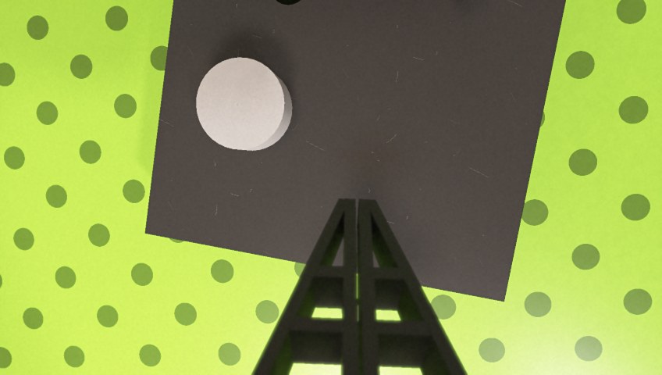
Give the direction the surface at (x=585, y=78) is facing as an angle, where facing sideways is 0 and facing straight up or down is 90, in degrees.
90
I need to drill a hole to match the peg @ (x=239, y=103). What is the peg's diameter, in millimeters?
43
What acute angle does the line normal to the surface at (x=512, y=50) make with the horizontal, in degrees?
90
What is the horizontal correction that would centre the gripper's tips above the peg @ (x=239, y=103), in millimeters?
71
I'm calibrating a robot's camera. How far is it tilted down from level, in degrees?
83
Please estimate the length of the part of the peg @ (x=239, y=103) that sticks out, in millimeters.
18
